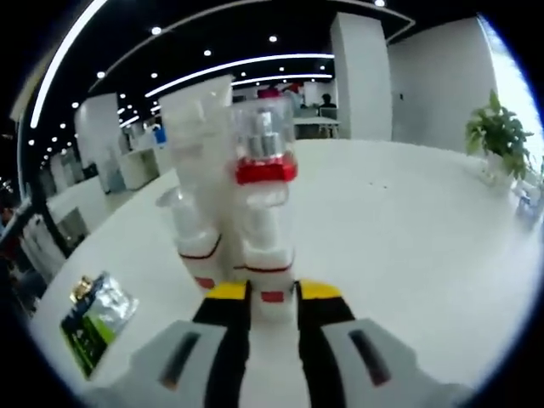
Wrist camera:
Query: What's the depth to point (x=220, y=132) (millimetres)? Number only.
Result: 101
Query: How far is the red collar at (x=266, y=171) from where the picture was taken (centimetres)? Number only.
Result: 9.5
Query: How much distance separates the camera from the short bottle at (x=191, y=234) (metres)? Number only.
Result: 0.102
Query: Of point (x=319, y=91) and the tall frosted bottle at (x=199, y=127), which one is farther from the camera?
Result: point (x=319, y=91)
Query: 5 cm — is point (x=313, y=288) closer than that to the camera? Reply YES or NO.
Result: NO
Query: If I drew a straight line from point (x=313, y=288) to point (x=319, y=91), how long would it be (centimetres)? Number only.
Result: 585.4
